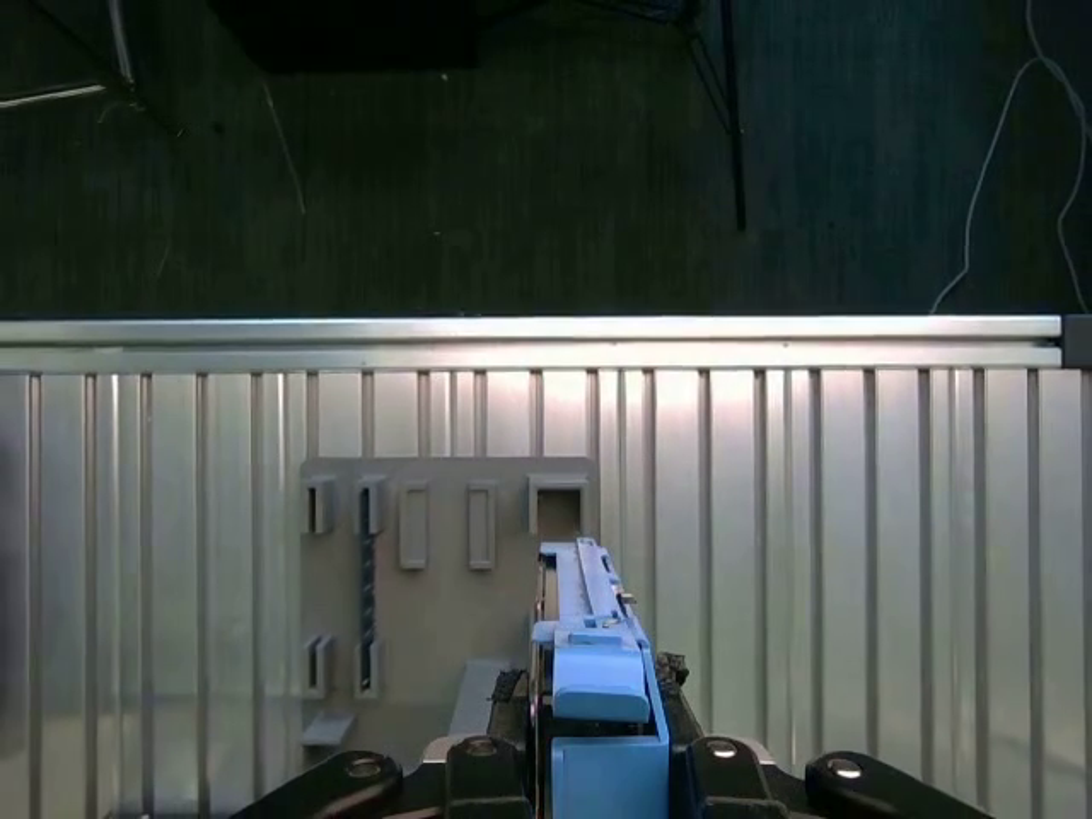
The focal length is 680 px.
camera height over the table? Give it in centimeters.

47.7

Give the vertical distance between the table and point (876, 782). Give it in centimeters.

37.7

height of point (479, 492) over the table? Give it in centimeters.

1.5

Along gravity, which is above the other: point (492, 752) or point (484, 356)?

point (492, 752)

